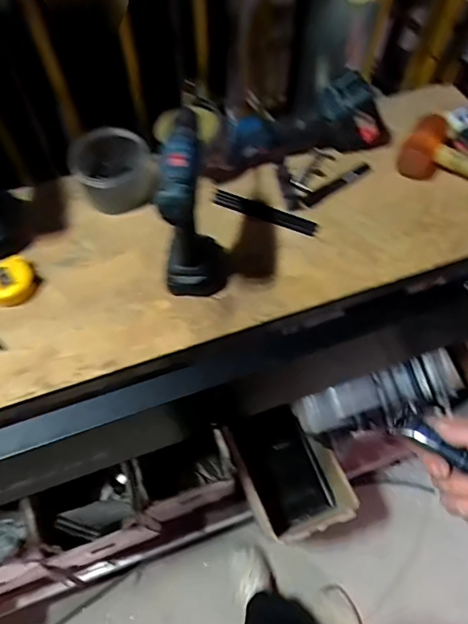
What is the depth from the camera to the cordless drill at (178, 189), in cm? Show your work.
Edges: (179, 109), (207, 296)
Real span across the line of sight ≈ 24.7 cm
Apparent span = √((207 − 179)² + (296 − 109)²) = 189 px
Focal length ≈ 450 px
Distance = focal length × real span / apparent span = 450 × 24.7 / 189 = 58.8 cm
